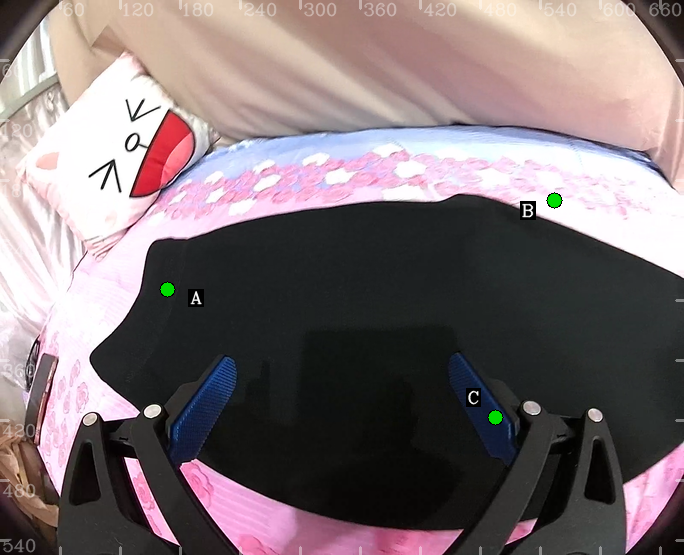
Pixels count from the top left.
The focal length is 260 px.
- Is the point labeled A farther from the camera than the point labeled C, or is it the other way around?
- The point labeled A is more distant.
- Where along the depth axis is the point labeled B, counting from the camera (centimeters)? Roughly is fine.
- I'd estimate 22 cm.
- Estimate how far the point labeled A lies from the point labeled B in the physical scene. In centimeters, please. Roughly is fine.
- It's about 44 cm.
